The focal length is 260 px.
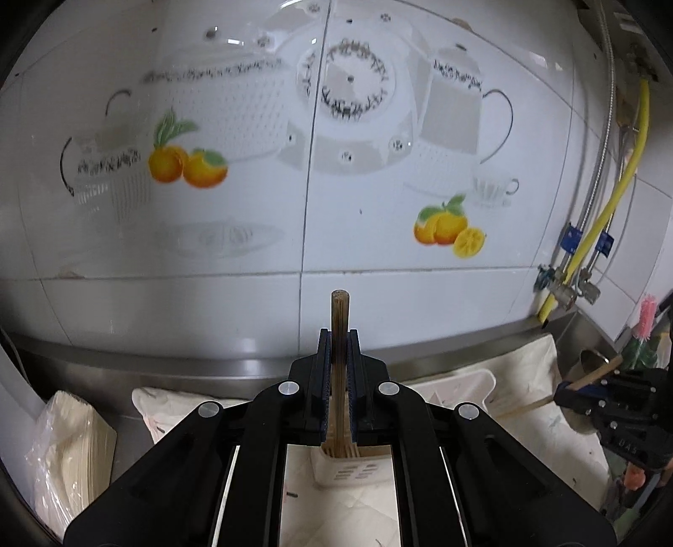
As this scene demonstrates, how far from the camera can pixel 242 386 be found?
245 millimetres

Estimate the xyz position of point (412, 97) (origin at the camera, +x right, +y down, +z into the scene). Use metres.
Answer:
(0.057, -0.137, 0.165)

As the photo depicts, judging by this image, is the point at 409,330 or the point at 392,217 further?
the point at 409,330

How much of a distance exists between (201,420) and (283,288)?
7.04 inches

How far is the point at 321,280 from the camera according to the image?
0.236m

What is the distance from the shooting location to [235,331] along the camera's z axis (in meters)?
0.245

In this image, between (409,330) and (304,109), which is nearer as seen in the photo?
(304,109)

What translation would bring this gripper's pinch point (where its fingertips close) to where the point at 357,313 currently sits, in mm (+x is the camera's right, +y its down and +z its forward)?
(20, 8, 138)

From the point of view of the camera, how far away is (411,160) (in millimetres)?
194

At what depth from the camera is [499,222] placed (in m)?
0.251

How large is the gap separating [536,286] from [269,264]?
415 millimetres

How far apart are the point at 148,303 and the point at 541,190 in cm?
46.5

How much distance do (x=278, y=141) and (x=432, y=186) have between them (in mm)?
135

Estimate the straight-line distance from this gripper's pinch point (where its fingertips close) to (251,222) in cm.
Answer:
11.7

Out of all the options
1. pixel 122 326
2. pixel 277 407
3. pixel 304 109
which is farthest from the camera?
pixel 122 326

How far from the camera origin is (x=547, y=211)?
0.264m

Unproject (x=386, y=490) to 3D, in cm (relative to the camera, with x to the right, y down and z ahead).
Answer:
(5.9, 27.0, 23.2)

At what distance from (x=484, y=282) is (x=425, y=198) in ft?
0.520

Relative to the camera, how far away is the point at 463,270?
0.902 ft

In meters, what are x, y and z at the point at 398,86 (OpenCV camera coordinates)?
(0.046, -0.142, 0.158)

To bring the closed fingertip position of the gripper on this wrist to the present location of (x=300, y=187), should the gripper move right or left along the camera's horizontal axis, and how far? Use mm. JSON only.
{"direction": "left", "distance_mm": 28}

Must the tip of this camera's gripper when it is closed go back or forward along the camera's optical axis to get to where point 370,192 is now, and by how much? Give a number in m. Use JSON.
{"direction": "forward", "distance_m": 0.072}

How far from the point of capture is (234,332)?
24.5cm

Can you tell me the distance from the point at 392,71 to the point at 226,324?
26.9 cm

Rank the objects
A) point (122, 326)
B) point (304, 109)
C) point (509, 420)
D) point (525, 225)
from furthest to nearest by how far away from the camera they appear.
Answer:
point (509, 420) > point (525, 225) > point (122, 326) > point (304, 109)

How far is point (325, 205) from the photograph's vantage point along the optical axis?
0.199m
